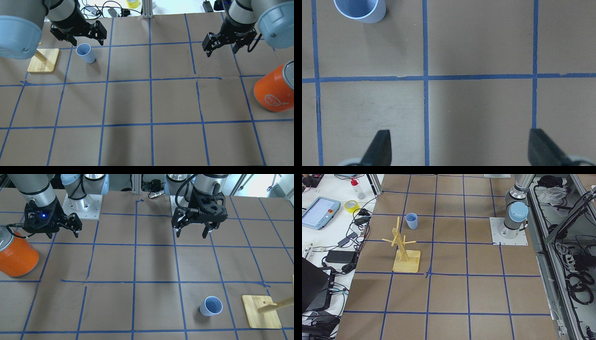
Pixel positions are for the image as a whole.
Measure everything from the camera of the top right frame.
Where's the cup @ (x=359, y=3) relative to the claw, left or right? left
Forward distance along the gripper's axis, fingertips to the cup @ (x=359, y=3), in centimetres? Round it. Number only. 35
